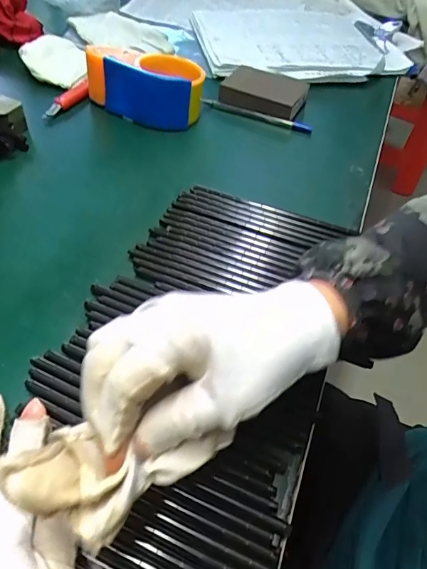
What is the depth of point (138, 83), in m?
0.474
